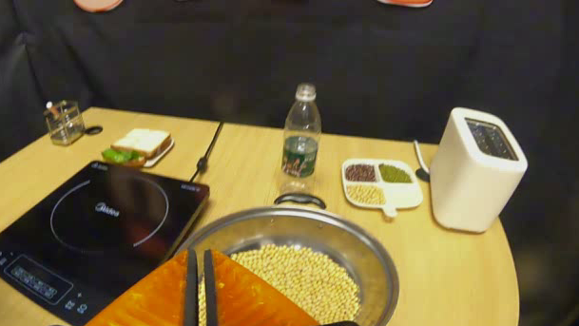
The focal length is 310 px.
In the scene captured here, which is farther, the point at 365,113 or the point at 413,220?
the point at 365,113

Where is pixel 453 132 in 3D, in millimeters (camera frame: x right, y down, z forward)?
(329, -58, 552)

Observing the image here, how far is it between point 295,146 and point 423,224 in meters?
0.308

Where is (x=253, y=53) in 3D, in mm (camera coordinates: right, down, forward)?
(-76, -300, 718)

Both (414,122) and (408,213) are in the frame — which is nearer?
(408,213)

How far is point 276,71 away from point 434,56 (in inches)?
16.08

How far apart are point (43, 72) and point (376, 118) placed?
1.023 metres

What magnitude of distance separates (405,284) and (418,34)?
1.938 ft

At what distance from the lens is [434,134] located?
80.5cm

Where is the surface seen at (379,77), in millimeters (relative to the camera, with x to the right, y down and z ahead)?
(232, -226, 725)

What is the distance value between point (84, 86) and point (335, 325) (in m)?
0.996

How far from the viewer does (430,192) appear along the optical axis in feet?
2.071

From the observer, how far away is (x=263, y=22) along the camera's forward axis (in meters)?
0.666

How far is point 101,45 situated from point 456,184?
0.933 metres

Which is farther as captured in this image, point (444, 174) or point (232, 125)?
point (232, 125)

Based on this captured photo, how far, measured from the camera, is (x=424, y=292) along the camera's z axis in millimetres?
414

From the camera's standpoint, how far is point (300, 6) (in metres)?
0.633

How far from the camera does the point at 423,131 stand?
80.2 cm

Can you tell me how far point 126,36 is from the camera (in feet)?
2.270

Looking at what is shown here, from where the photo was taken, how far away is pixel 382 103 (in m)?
0.764

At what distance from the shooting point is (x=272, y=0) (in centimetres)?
63.1
